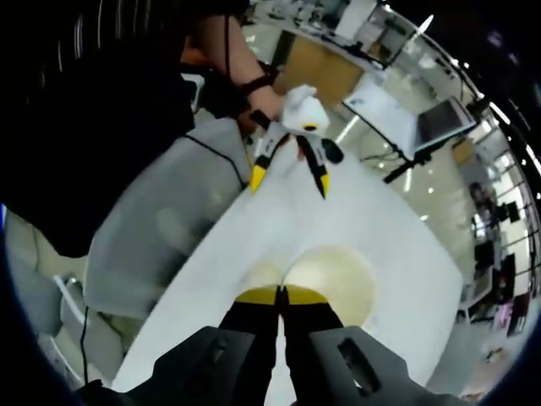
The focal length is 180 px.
Query: the spot at x=390, y=282 further from lens than the spot at x=169, y=239
Result: yes
Query: what is distance of the spot at x=264, y=185 to the camera
No need to be exact.
Result: around 426 mm
Query: For this image, determine the depth of the spot at x=189, y=221. No need to be exact.
Result: around 342 mm
